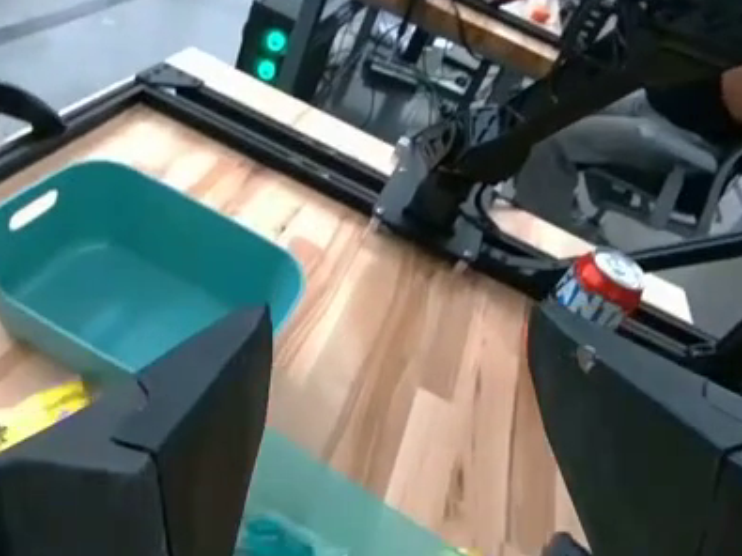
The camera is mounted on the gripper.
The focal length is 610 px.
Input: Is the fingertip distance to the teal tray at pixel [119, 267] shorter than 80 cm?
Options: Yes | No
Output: Yes
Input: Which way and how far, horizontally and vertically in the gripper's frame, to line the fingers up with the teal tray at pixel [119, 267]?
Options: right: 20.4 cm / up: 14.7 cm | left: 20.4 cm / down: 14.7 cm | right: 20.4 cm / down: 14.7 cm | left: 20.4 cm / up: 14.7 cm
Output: left: 20.4 cm / down: 14.7 cm
